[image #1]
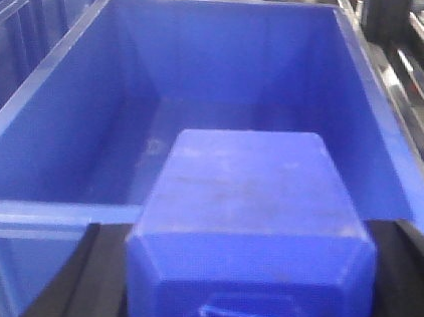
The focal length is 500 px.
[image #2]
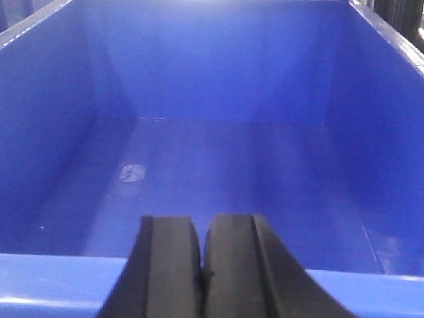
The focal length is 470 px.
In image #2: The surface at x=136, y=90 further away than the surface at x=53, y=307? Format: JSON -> {"estimate": true}
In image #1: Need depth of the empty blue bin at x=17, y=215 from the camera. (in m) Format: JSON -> {"estimate_m": 0.359}
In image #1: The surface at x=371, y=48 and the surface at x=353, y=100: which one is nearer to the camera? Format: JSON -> {"estimate": "surface at x=353, y=100"}
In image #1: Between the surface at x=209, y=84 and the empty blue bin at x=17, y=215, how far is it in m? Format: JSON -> {"estimate_m": 0.464}
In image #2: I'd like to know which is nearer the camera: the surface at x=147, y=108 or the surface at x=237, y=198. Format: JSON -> {"estimate": "surface at x=237, y=198"}
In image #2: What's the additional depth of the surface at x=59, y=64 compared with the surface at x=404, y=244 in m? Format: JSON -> {"estimate_m": 0.128}
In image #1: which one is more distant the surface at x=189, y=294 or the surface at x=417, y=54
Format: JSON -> {"estimate": "surface at x=417, y=54"}
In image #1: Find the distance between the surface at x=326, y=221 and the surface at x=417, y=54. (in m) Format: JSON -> {"estimate_m": 1.018}
